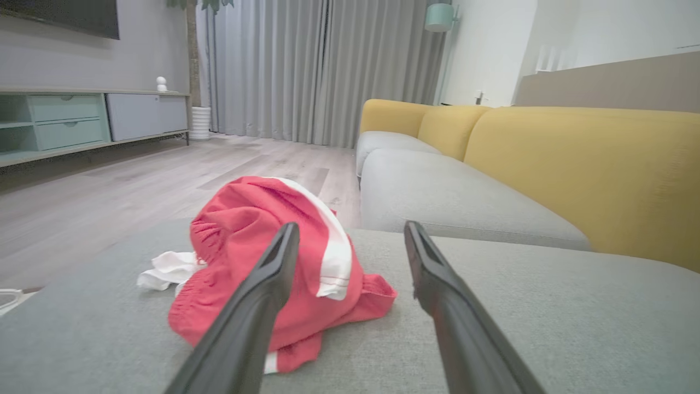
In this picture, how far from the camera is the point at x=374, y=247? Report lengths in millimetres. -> 408
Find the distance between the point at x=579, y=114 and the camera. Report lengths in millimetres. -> 876
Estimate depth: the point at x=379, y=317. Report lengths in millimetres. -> 262
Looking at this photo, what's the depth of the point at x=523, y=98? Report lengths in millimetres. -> 1626
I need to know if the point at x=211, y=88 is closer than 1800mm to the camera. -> nope
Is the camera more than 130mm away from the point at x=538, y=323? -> yep
